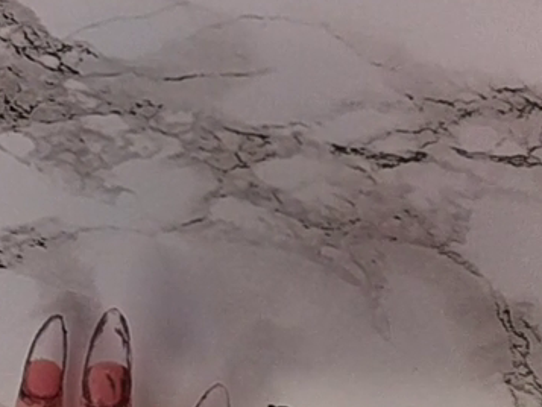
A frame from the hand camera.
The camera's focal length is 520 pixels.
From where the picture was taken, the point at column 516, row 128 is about 6 inches away.
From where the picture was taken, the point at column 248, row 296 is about 6 inches away.
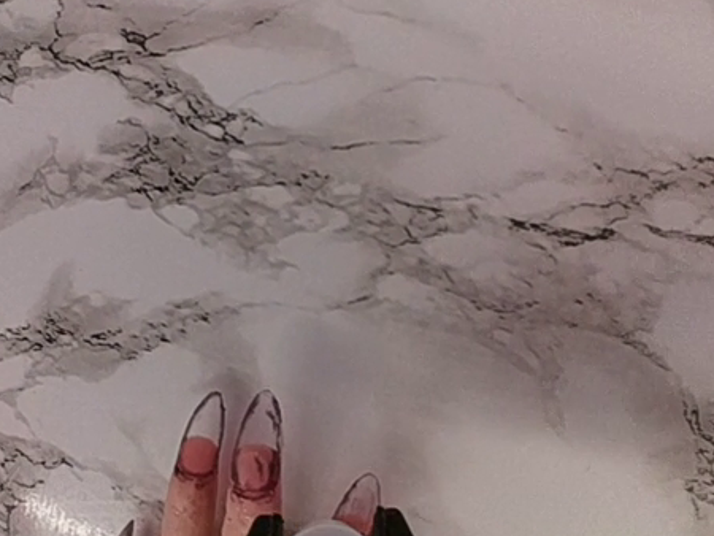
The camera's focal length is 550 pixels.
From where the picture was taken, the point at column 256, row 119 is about 6 inches away.
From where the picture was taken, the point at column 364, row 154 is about 6 inches away.
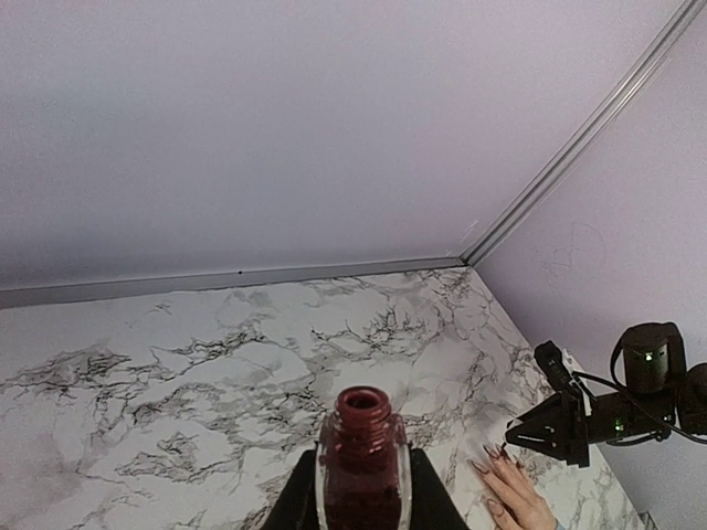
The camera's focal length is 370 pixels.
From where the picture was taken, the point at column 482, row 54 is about 14 inches away.
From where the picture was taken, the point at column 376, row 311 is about 20 inches away.
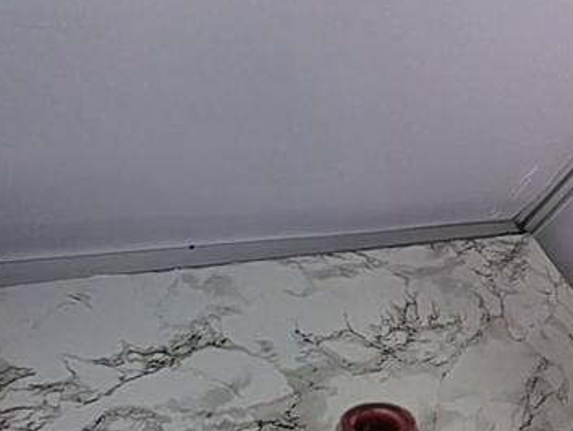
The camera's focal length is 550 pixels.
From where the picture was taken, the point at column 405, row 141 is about 20 inches away.
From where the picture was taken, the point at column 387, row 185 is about 21 inches away.
